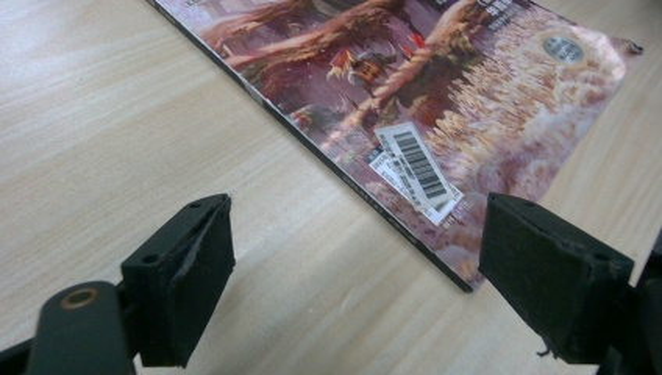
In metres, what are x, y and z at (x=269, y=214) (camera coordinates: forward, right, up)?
(0.128, -0.023, -0.010)

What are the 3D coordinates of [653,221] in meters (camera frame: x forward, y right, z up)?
(0.159, 0.152, -0.016)

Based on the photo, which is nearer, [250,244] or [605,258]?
[605,258]

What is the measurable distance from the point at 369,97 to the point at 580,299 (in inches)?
4.56

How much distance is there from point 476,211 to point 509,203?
5.5 centimetres

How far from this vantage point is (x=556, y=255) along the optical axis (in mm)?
68

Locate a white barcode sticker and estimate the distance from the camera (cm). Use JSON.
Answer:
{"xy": [419, 167], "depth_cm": 14.2}

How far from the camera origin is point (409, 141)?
0.484ft

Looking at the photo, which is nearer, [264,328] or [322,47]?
[264,328]

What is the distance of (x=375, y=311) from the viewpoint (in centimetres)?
11.8

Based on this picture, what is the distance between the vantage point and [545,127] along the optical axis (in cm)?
16.9

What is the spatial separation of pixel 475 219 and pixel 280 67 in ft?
0.352

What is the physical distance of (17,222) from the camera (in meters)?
0.112

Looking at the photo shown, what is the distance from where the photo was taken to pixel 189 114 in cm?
14.3

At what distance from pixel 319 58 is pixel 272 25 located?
0.031m

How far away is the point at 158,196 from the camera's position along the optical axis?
124 millimetres

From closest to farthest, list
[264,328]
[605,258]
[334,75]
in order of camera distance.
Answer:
[605,258], [264,328], [334,75]

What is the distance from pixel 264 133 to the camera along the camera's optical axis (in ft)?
0.477
